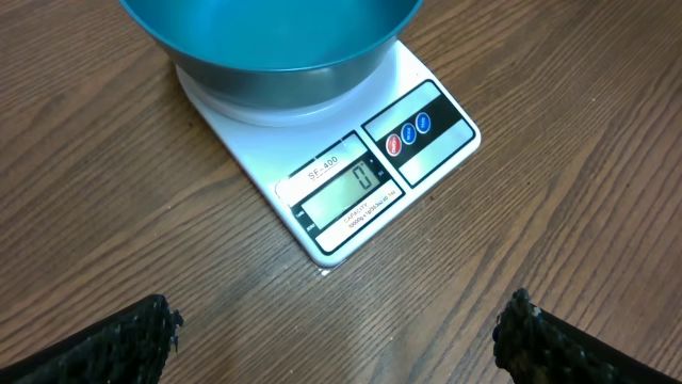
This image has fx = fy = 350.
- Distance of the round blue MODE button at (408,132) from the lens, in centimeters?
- Its depth is about 24.2 cm.
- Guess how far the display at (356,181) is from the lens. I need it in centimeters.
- It's roughly 22.7 cm from the lens.
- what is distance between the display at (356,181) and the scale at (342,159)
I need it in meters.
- roughly 0.018 m
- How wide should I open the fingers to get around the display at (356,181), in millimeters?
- Around 20 mm across.
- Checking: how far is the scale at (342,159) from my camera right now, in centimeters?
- 22.9 cm.
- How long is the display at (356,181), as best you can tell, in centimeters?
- Around 5.0 cm long.
